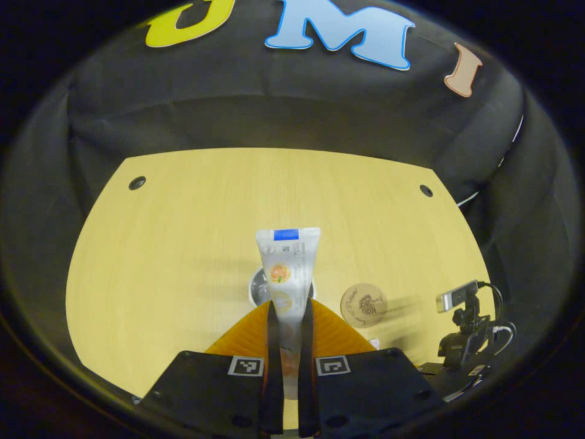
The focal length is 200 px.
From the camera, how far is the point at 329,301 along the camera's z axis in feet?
0.989

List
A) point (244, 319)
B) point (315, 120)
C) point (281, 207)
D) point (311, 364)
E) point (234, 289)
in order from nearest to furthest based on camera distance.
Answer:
point (311, 364) < point (244, 319) < point (234, 289) < point (281, 207) < point (315, 120)

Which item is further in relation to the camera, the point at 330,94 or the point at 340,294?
the point at 330,94

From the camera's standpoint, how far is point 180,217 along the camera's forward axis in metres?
0.374

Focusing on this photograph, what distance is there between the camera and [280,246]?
11.1cm

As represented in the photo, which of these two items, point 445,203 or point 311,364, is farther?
point 445,203

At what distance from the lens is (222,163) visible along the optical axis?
51.1cm

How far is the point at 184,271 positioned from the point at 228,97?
0.528 m

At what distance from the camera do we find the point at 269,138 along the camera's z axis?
56.3 centimetres

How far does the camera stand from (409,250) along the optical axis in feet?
1.267

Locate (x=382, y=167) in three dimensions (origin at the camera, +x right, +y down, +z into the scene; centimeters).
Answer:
(31.7, -20.5, 60.2)

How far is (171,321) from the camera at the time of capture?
23.3 cm

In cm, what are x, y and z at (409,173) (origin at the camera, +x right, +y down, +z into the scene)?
(44.4, -19.8, 61.6)

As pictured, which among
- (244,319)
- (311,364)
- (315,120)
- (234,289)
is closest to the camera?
(311,364)

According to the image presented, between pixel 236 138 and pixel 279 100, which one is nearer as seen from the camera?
pixel 279 100

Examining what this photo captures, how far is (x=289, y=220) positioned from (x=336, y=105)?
410mm

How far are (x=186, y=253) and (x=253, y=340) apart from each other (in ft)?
0.968

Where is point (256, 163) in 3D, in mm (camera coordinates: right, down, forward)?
(-102, -181, 526)

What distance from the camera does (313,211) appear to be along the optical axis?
0.431m

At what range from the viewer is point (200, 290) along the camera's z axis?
0.282 m

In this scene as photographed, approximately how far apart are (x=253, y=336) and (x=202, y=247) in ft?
0.941

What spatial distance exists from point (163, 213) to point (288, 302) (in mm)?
396

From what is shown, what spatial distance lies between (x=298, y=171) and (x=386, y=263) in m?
0.352
